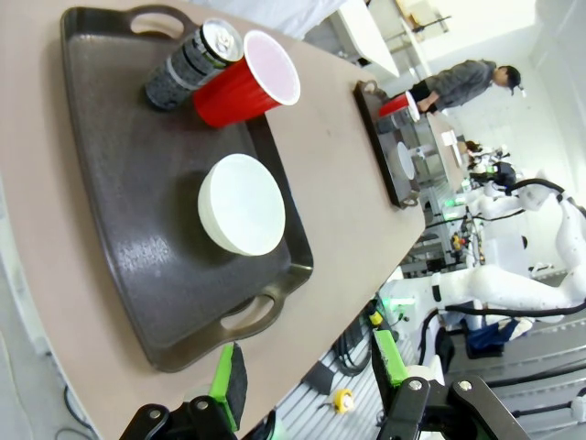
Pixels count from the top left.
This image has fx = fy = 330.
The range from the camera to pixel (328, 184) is 675 millimeters.
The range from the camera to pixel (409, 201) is 998 millimeters.
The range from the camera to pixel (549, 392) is 2356 millimeters.
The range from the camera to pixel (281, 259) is 486 millimeters.
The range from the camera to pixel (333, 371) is 817 millimeters.
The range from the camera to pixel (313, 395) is 716 millimeters.
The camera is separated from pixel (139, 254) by 308 millimeters.
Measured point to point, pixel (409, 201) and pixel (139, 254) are 881 millimeters apart.
